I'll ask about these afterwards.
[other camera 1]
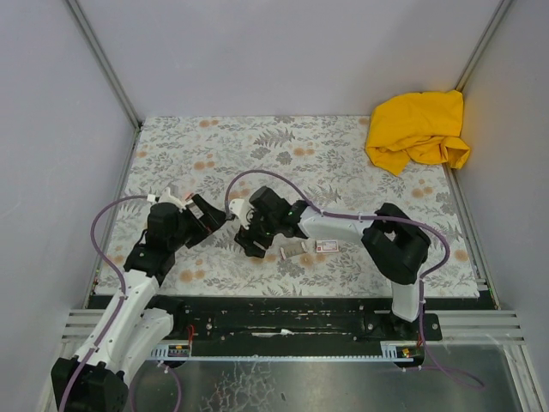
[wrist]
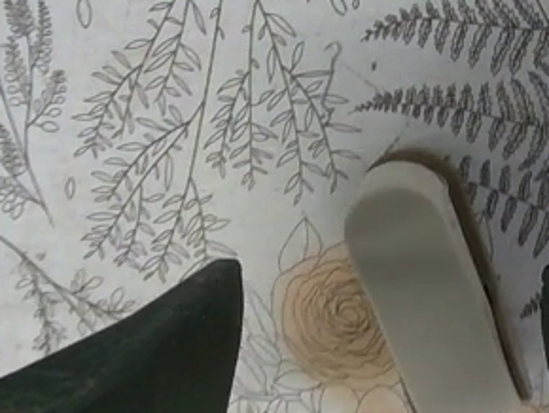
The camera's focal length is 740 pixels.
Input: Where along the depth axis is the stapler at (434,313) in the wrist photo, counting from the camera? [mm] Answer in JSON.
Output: {"estimate_mm": 157}
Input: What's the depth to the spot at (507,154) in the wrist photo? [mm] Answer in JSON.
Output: {"estimate_mm": 178}
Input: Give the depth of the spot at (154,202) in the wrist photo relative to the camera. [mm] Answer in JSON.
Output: {"estimate_mm": 206}
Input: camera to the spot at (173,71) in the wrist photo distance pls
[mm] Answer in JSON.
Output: {"estimate_mm": 199}
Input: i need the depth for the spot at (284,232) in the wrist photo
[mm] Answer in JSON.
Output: {"estimate_mm": 197}
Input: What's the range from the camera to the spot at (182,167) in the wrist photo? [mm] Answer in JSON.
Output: {"estimate_mm": 203}
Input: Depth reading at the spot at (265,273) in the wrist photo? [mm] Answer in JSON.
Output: {"estimate_mm": 201}
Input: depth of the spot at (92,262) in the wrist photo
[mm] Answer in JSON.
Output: {"estimate_mm": 214}
